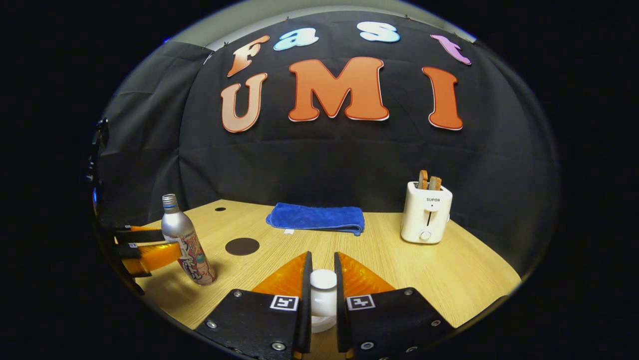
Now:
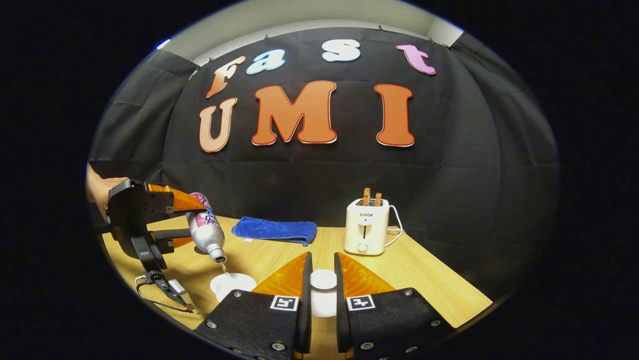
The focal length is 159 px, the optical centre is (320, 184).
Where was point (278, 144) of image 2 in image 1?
[321, 120]
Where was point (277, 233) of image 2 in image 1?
[323, 222]
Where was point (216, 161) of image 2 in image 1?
[244, 141]
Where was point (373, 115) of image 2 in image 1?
[423, 96]
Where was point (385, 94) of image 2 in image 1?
[433, 77]
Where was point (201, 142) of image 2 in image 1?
[224, 122]
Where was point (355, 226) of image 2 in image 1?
[420, 212]
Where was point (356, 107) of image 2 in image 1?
[405, 86]
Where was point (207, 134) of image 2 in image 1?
[232, 113]
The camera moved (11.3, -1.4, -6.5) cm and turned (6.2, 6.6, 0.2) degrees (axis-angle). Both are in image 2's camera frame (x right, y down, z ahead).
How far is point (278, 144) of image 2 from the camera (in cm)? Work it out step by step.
Same point in image 1: (321, 120)
Lens distortion: too large to triangulate
Estimated depth ≈ 60.6 cm
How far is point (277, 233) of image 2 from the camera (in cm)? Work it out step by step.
Same point in image 1: (323, 222)
Lens distortion: too large to triangulate
Estimated depth ≈ 56.0 cm
